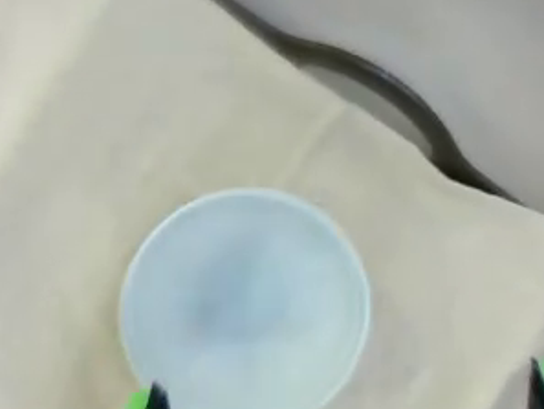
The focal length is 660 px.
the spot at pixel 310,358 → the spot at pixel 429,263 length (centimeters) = 8
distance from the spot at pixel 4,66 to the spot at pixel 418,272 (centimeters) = 25
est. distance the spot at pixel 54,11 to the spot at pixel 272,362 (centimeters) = 22
